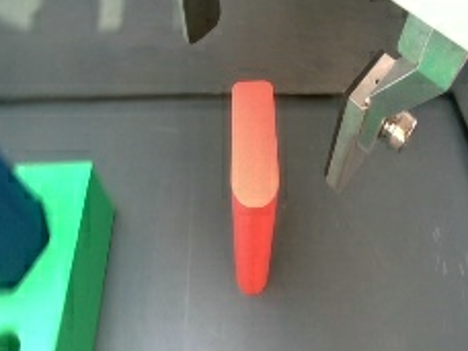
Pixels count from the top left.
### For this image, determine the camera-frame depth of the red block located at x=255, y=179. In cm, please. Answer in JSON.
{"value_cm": 15.9}

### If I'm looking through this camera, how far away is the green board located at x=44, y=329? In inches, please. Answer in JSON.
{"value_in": 6.9}

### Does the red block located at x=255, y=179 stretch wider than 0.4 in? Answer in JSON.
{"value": true}

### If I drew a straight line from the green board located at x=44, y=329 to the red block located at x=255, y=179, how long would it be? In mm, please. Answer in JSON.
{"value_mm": 133}

